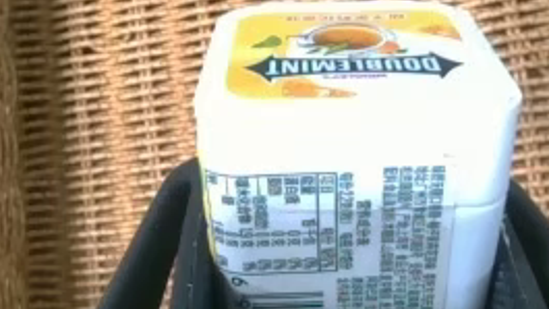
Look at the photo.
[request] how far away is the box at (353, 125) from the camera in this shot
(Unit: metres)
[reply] 0.084 m
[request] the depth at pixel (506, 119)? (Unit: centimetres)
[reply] 8.4 cm
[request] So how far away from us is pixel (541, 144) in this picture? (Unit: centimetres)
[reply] 23.7 cm
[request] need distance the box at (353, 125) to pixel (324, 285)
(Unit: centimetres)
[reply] 2.5 cm
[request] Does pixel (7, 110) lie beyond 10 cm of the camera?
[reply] yes
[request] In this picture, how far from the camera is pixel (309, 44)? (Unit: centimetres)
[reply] 9.9 cm
